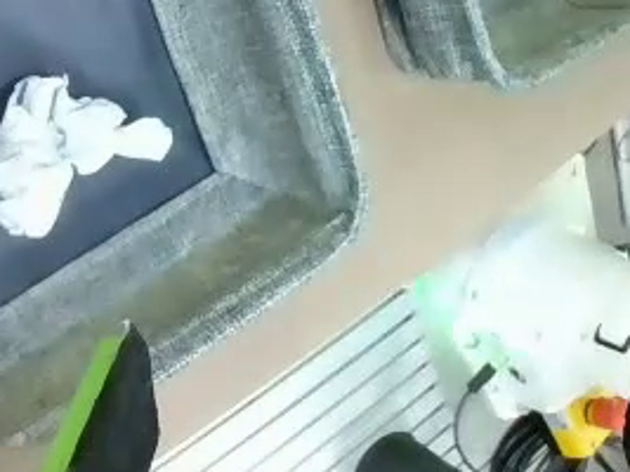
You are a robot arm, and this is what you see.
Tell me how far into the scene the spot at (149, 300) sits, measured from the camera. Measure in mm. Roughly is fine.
419 mm from the camera.
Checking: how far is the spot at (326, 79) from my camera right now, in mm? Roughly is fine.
Estimated at 369 mm.
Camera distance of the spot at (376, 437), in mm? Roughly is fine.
It's about 788 mm away.
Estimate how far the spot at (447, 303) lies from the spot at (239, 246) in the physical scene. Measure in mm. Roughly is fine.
About 376 mm.
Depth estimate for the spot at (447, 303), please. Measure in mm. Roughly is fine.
The camera is 773 mm from the spot at (447, 303).
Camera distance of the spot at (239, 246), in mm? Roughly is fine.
Around 436 mm.
